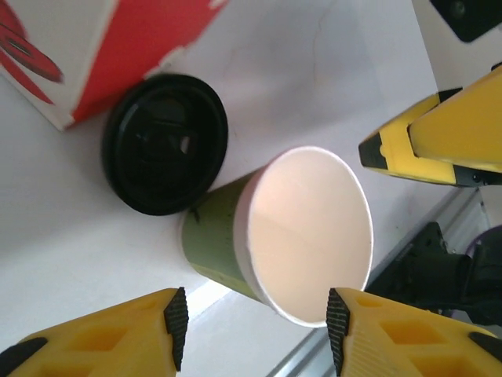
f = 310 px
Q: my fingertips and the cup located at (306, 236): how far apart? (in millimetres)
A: 104 mm
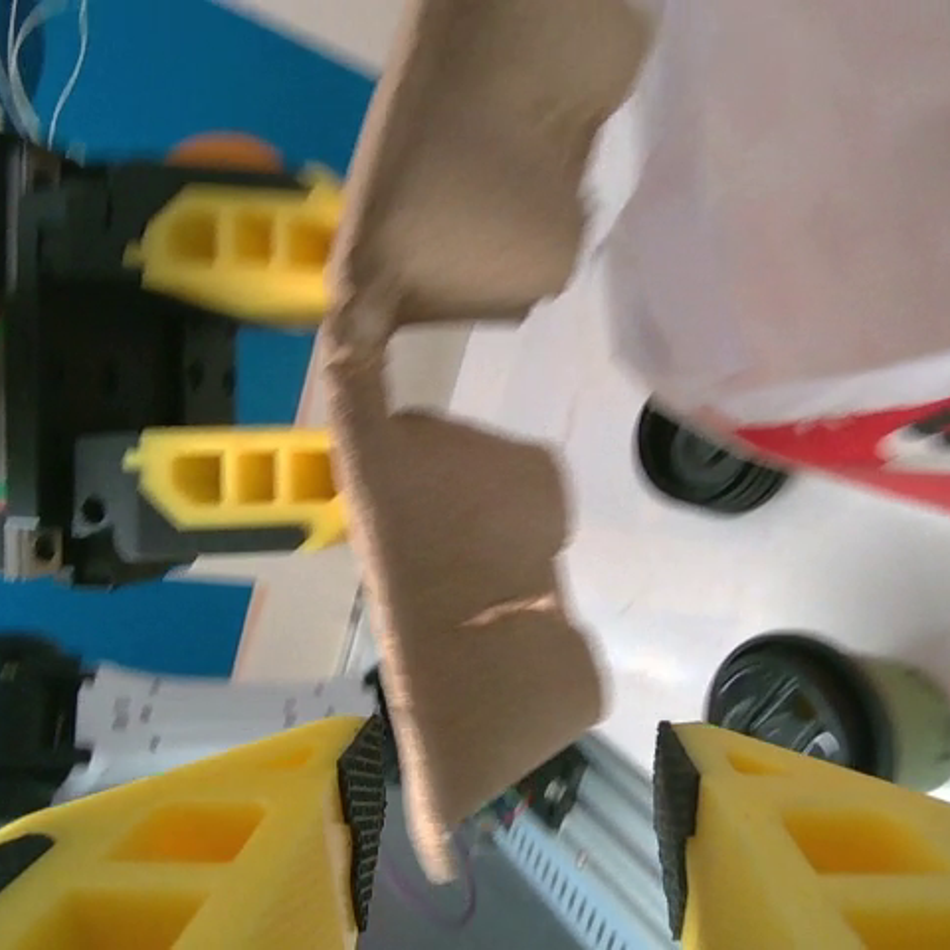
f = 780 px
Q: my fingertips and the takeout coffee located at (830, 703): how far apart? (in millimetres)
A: 258 mm
